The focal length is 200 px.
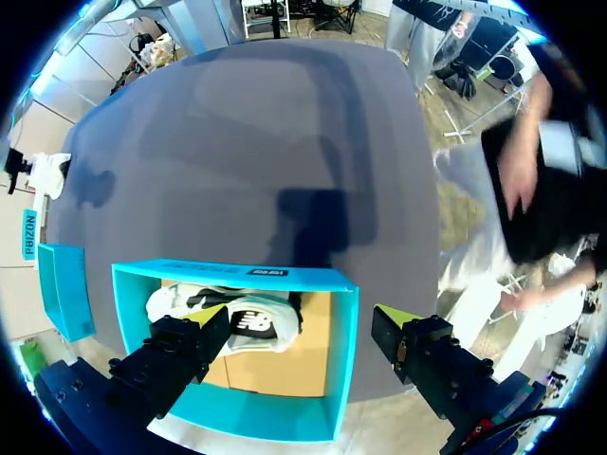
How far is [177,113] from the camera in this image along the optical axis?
372mm

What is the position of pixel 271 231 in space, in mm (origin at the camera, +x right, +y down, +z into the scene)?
(-54, -1, 355)

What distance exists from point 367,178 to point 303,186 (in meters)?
0.125

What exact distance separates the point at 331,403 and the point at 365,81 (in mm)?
697

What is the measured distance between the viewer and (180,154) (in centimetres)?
36.5

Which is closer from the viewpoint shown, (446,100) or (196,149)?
(196,149)

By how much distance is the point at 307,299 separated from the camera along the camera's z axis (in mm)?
345

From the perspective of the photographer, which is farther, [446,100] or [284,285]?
[446,100]

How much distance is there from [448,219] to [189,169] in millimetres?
1492

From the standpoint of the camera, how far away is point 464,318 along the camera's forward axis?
693mm

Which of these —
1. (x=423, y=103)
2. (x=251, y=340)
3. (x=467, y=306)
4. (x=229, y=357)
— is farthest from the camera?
(x=423, y=103)

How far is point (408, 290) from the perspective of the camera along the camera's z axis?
0.349m

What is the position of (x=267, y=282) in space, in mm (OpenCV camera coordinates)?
(-38, 56, 216)

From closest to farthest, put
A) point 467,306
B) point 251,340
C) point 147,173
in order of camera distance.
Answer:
point 251,340 → point 147,173 → point 467,306

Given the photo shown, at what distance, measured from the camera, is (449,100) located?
1.199 m

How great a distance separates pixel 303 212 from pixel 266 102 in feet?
0.870

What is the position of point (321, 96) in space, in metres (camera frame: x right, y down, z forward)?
(0.044, -0.305, 0.374)

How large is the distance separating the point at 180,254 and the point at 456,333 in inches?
46.33

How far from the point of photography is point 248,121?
369 mm

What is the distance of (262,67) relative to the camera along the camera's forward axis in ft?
1.246

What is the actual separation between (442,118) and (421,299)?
66.00 inches

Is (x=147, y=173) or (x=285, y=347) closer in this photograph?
(x=285, y=347)

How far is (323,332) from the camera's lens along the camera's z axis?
1.116 ft
